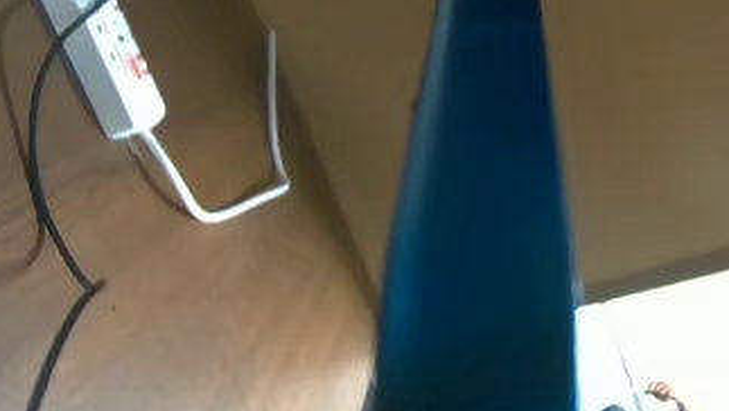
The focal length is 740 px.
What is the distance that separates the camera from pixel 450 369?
0.063 meters

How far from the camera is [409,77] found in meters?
0.932

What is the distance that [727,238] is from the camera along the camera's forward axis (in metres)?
0.868

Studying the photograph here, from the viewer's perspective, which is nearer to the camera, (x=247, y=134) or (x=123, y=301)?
(x=123, y=301)

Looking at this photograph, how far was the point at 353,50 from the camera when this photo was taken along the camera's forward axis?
94.2cm

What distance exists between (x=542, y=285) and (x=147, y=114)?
572 millimetres

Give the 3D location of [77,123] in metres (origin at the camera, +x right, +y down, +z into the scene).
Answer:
(-0.200, -0.061, 0.562)

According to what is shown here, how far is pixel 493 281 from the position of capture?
6.6 centimetres

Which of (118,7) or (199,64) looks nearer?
(118,7)

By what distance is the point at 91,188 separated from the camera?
0.556 metres

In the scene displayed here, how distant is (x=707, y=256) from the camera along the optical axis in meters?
0.882

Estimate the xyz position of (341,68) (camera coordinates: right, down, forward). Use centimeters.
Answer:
(-2.6, -17.7, 95.4)

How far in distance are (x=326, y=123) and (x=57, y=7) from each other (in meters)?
0.455

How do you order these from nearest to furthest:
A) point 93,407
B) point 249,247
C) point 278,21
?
point 93,407 → point 249,247 → point 278,21

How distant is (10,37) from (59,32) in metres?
0.049

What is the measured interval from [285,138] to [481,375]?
86.4 centimetres

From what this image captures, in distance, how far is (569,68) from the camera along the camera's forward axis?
86.1cm

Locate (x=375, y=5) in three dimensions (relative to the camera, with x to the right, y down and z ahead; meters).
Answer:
(0.016, -0.251, 0.914)

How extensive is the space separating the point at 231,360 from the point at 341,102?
415 millimetres

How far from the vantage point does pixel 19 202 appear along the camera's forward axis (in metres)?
0.491

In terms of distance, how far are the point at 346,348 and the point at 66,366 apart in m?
0.446

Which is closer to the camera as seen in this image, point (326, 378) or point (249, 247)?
point (249, 247)

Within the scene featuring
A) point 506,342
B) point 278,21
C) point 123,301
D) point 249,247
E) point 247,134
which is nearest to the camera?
point 506,342
